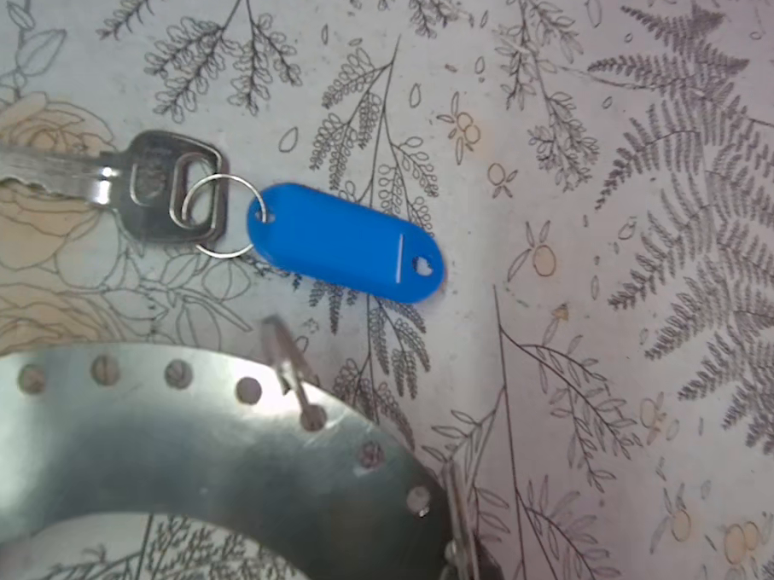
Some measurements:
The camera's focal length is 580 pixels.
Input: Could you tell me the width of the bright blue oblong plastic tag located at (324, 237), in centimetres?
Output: 2.0
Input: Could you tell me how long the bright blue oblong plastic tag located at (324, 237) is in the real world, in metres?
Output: 0.049
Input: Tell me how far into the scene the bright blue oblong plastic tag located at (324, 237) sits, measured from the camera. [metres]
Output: 0.136
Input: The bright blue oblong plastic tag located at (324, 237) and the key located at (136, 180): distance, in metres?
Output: 0.041
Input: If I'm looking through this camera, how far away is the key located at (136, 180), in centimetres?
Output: 12.5
